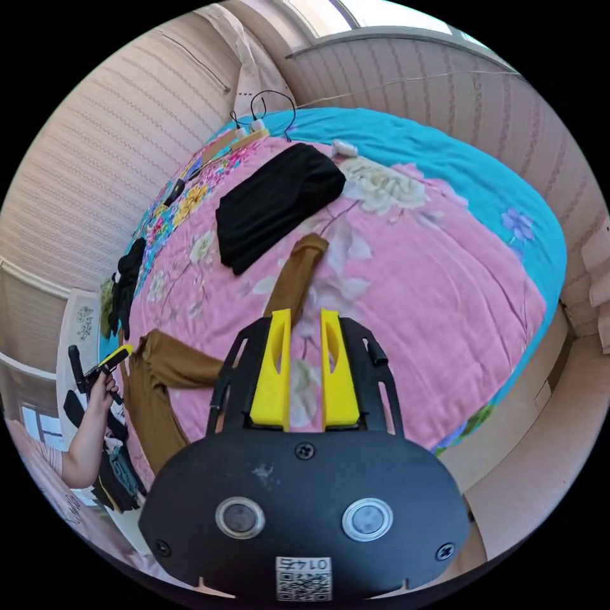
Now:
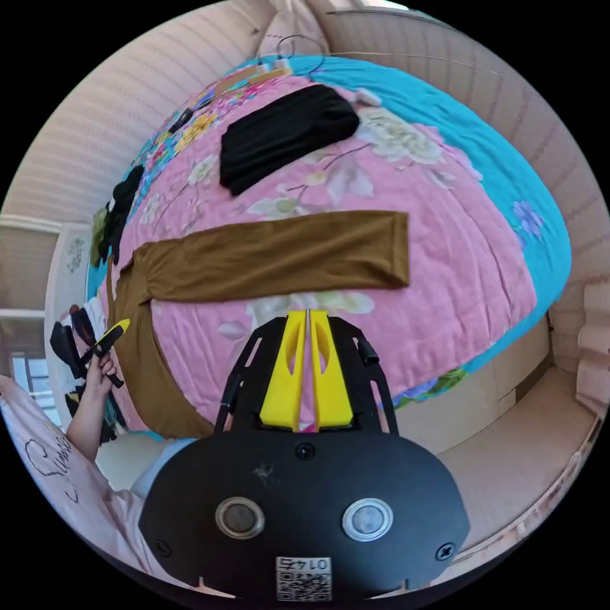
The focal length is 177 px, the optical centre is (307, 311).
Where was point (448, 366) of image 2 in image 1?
[475, 408]
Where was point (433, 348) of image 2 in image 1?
[458, 397]
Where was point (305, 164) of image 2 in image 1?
[300, 234]
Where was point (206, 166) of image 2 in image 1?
[205, 243]
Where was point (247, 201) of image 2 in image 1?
[251, 279]
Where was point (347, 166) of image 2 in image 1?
[341, 230]
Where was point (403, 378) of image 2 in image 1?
[434, 432]
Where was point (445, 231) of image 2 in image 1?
[448, 276]
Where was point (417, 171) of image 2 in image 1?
[408, 219]
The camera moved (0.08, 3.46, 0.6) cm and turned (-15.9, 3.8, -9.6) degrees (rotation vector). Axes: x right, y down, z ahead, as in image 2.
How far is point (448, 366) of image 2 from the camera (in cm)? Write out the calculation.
Match in image 1: (475, 408)
Lens distortion: too large to triangulate
Depth by eye ≈ 15.9 cm
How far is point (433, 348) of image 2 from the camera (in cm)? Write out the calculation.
Match in image 1: (458, 397)
Lens distortion: too large to triangulate
Depth by eye ≈ 16.4 cm
